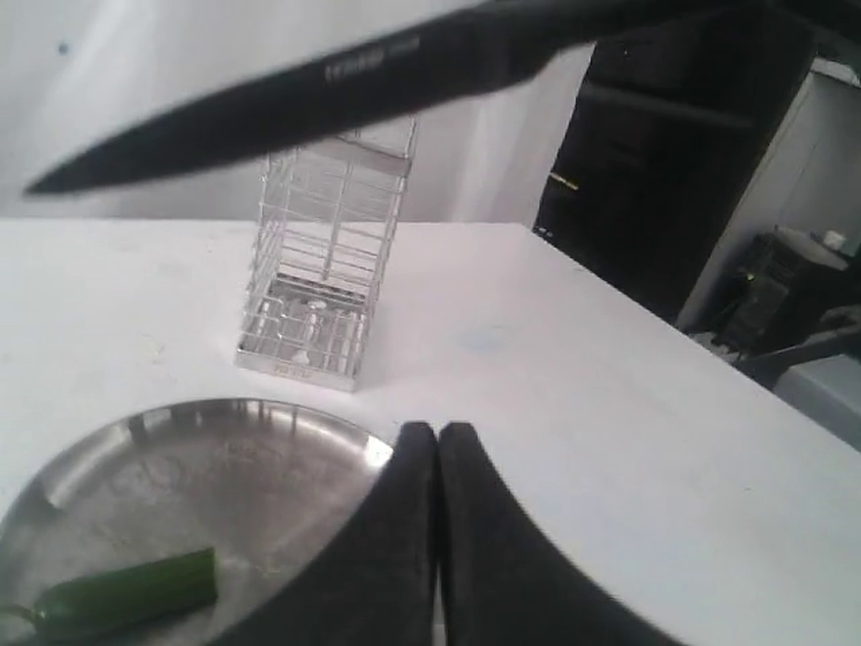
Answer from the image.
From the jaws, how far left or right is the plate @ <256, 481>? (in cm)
11.2 cm to the left
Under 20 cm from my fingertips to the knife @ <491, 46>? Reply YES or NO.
YES
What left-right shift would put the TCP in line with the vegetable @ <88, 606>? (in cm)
16.4 cm to the left
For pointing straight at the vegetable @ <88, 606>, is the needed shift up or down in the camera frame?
down
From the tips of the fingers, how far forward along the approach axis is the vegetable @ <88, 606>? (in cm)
~14.6 cm
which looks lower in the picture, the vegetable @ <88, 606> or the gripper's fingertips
the vegetable @ <88, 606>
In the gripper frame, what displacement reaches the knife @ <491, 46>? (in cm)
1.6 cm to the right, then 7.1 cm up, then 9.8 cm forward
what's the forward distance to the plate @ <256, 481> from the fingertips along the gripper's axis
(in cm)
~25.7 cm
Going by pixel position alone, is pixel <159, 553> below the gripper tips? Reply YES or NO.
YES
